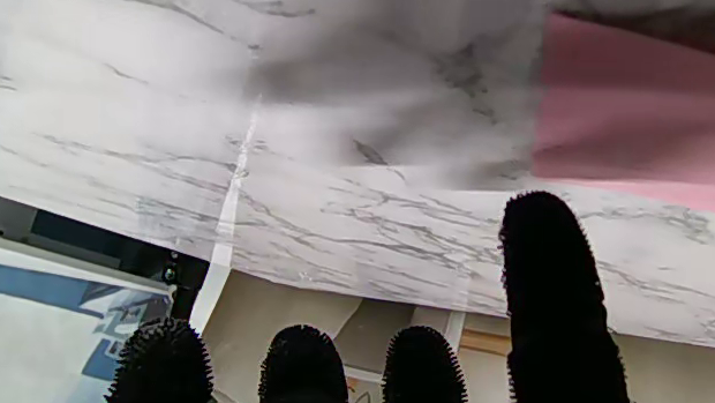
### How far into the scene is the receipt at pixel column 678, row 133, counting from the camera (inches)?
4.6

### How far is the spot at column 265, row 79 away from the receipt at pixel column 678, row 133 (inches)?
3.5

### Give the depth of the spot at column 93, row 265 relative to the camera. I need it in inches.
51.1

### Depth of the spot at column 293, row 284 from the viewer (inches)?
25.9

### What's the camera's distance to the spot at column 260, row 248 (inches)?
17.1

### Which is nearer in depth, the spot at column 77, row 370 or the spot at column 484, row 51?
spot at column 484, row 51

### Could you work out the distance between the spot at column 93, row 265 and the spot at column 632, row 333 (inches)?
43.4

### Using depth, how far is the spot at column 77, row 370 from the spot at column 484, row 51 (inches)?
60.0

